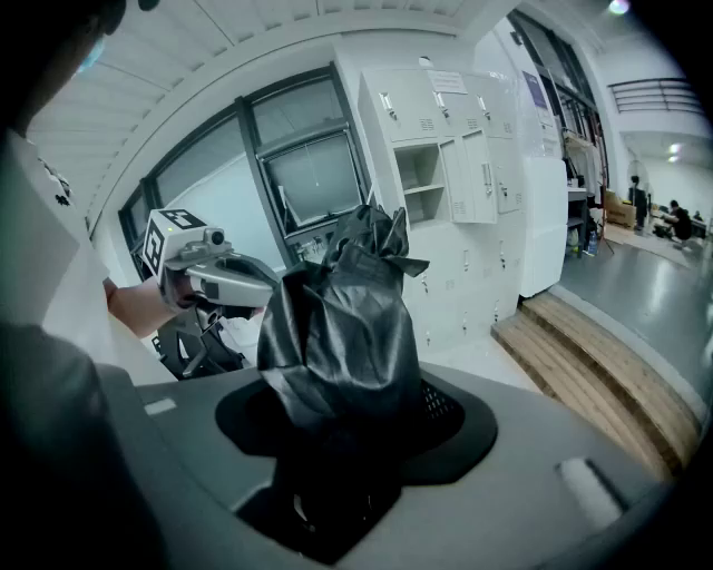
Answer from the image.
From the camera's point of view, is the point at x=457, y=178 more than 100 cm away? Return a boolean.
False
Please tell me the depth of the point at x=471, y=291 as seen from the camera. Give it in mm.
958 mm
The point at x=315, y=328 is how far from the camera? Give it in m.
0.079 m
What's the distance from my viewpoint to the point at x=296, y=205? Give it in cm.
154.3 cm
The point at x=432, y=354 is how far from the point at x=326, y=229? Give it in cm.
133.6 cm
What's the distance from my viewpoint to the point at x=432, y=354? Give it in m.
1.128 m
